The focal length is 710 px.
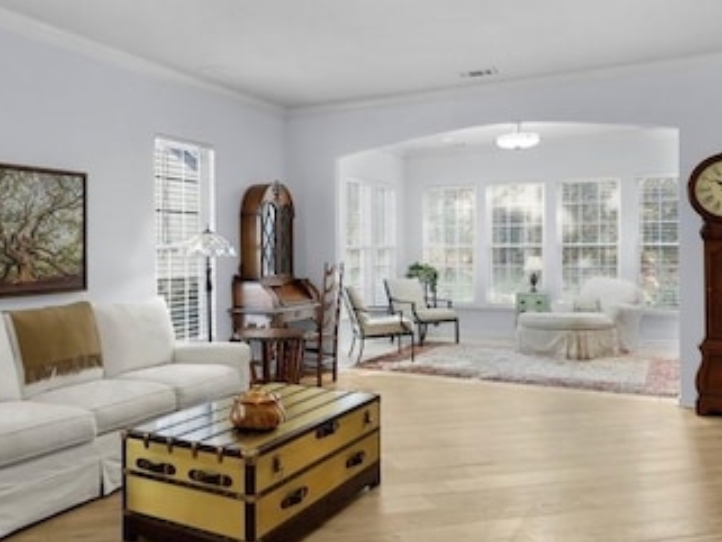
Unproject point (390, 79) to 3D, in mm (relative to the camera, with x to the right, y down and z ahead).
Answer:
(225, -1648, 6187)

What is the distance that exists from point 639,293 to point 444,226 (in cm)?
264

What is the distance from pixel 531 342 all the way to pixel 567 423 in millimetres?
3385

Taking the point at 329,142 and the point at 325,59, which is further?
the point at 329,142

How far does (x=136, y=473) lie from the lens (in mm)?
3036

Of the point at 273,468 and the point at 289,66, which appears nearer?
the point at 273,468

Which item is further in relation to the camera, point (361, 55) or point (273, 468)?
point (361, 55)

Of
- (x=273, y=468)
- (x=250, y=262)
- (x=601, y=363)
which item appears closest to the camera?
(x=273, y=468)

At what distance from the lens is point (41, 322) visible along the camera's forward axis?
391cm

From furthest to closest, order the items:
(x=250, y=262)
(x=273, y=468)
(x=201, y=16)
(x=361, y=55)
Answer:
1. (x=250, y=262)
2. (x=361, y=55)
3. (x=201, y=16)
4. (x=273, y=468)

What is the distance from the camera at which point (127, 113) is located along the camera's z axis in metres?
5.10

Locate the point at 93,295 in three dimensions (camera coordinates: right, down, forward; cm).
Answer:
(-188, 17, 479)

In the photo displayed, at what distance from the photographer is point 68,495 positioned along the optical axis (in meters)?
3.35

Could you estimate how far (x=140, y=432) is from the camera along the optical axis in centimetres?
303

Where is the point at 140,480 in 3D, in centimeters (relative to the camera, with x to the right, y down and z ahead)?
(-96, 90, 302)

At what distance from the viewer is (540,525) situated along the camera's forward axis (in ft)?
11.4

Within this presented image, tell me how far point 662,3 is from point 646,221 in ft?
17.0

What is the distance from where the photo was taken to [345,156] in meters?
7.20

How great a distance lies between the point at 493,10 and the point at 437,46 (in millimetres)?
787

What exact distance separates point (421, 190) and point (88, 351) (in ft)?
22.8

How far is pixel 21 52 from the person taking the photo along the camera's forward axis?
13.8ft

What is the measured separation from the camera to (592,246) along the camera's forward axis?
9.66m

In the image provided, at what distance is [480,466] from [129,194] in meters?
3.04
